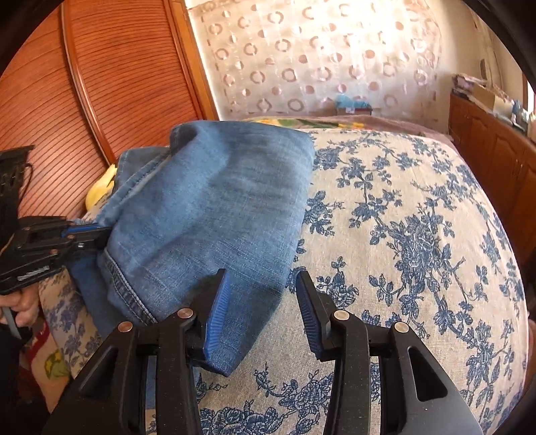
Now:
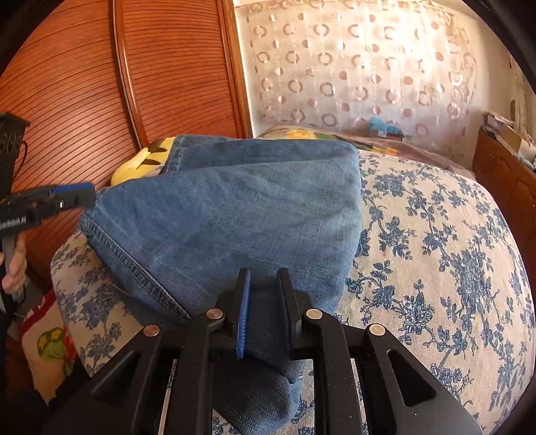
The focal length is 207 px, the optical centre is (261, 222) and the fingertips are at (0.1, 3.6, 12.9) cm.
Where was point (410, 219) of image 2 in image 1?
[340, 190]
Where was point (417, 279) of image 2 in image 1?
[338, 256]
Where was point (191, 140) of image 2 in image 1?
[133, 154]
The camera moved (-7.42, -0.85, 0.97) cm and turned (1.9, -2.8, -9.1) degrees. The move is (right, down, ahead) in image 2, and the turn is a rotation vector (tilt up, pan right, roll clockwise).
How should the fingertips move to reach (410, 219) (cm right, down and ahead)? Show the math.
In image 1: (340, 190)
Lens distortion: too large to triangulate
Depth by eye ≈ 19.1 cm
Right of the camera ≈ 17.0 cm
Down from the camera ≈ -0.4 cm
From the fingertips = (right, down, depth) - fingertips = (17.0, -0.4, 19.1) - (0.1, 3.6, 12.9) = (16.9, -4.0, 6.2) cm
Is that point where the fingertips would close? no
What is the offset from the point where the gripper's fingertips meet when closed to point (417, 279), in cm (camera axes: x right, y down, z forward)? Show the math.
In image 1: (338, 256)
Lens distortion: too large to triangulate
Depth by eye ≈ 13.6 cm
Right of the camera ≈ 13.5 cm
Down from the camera ≈ 5.0 cm
From the fingertips = (right, down, depth) - fingertips = (13.5, 5.0, 13.6) - (0.1, 3.6, 12.9) = (13.4, 1.4, 0.7) cm
Is that point where the fingertips would close? no
